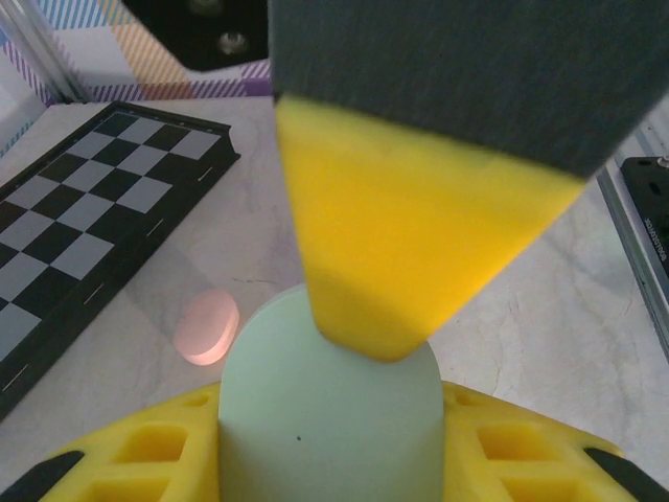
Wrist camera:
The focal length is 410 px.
Between pixel (45, 366) and pixel (39, 405), how far is it? Give it in cm. Just the number. 2.9
If you stretched a string from pixel (100, 406) straight to pixel (48, 409), how long would it be? Give it in cm. Just the number. 4.2
At what distance from the camera does pixel (45, 366) appear? Give it in cm. Just the number. 32.4
how about pixel (48, 409), is it farther than 10 centimeters from the camera
Return a boolean. True
